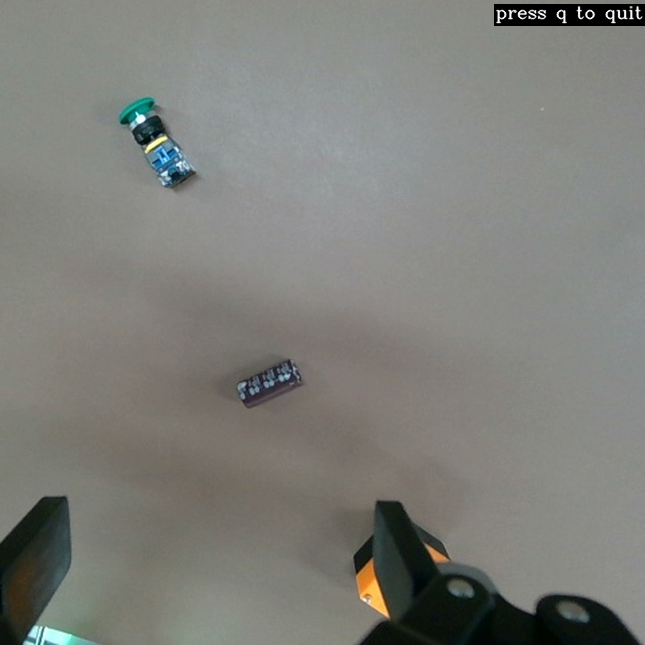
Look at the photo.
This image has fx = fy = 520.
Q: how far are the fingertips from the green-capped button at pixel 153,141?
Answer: 0.393 meters
